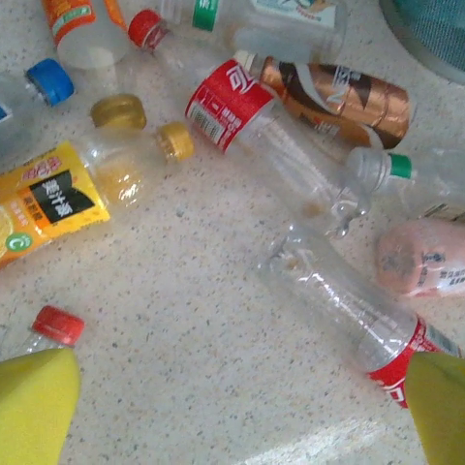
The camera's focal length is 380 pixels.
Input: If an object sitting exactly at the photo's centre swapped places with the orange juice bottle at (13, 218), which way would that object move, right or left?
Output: left
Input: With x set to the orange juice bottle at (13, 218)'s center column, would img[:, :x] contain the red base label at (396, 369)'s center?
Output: no
